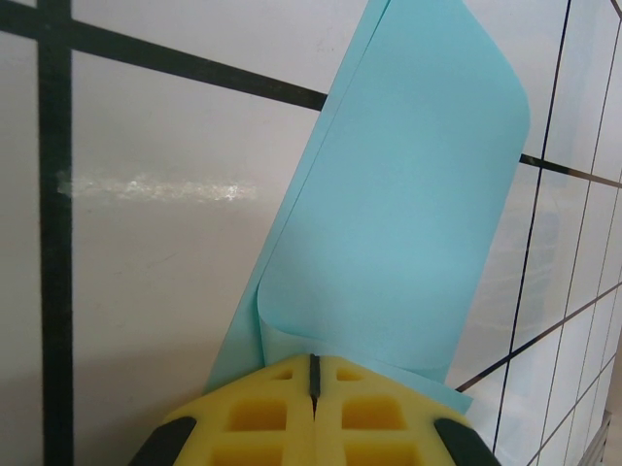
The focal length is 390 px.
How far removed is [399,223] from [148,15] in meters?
0.08

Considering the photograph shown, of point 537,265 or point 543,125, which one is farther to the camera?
point 537,265

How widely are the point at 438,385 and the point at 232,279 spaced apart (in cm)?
10.8

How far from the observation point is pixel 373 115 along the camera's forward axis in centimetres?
9.7

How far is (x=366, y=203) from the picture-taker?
101 mm

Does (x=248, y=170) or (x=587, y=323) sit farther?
(x=587, y=323)

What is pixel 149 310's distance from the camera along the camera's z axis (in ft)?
0.22

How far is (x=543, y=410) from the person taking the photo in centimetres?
27.0

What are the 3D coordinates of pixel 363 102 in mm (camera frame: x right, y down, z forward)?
(13, -32, 94)

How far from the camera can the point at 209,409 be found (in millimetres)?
67

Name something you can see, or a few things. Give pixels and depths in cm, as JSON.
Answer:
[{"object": "tiled bench", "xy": [146, 290], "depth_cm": 6.5}, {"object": "paper", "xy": [397, 214], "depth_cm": 11.1}]

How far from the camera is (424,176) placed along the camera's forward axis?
0.384ft

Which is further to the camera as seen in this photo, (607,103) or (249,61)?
(607,103)

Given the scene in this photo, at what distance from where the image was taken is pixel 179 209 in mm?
67

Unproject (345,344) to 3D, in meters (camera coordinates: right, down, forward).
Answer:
(0.010, 0.030, 0.105)

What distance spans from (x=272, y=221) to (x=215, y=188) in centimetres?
1.5

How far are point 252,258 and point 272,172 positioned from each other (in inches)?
0.72

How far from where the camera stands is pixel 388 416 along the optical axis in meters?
0.07
